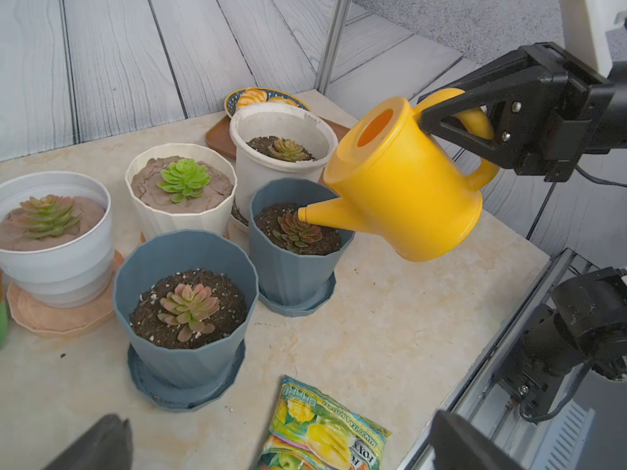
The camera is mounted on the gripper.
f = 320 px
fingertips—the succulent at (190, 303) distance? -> 26.0 cm
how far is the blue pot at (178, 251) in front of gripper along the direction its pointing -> 25.7 cm
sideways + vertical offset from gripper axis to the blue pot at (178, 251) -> Left 10.4 cm, then down 8.8 cm
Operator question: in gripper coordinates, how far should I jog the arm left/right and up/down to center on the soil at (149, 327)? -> Left 12.5 cm, then down 13.8 cm
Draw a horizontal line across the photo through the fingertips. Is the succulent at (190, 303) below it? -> No
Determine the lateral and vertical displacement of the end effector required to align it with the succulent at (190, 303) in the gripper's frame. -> Left 8.4 cm, then down 12.2 cm
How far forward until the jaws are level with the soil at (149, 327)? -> 19.7 cm
